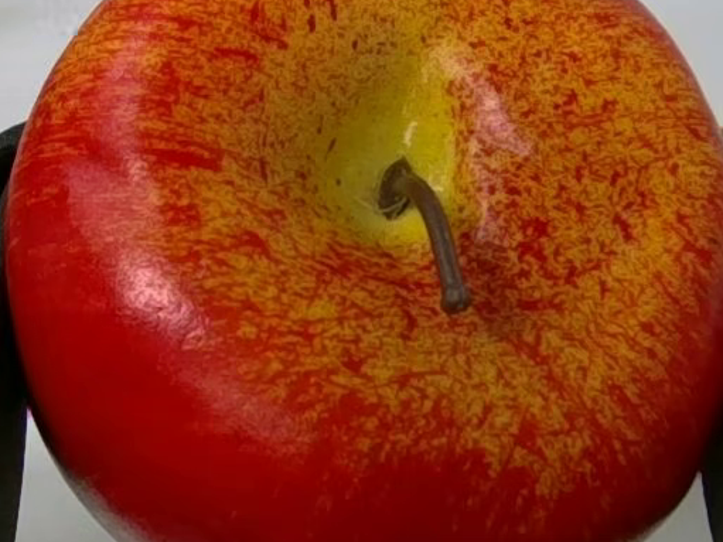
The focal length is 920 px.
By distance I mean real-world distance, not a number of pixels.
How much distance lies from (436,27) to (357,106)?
13mm

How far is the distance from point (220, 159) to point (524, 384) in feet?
0.113

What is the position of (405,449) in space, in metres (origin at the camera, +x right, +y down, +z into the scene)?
(0.003, 0.015, 0.079)

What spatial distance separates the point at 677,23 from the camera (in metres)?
0.405

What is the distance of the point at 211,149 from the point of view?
86 mm

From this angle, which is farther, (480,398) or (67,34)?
(67,34)

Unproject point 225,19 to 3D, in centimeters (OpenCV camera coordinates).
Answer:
(-1.4, -2.6, 9.1)

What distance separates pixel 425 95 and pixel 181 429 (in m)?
0.043

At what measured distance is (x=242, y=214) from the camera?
0.277ft

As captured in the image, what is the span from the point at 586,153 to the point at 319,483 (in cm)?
4.3

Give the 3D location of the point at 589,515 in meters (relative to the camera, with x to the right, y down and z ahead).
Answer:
(0.020, 0.021, 0.085)

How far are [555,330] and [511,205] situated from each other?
0.043 feet

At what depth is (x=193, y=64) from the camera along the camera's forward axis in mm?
88

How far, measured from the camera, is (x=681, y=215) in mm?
94

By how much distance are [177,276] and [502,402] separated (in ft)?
0.100

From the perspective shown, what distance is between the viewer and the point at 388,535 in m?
0.079

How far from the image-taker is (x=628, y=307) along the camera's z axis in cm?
8.9

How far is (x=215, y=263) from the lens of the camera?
0.267ft

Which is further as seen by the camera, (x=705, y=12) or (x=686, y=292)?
(x=705, y=12)

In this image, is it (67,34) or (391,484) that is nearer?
(391,484)

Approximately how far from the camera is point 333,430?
0.255 ft
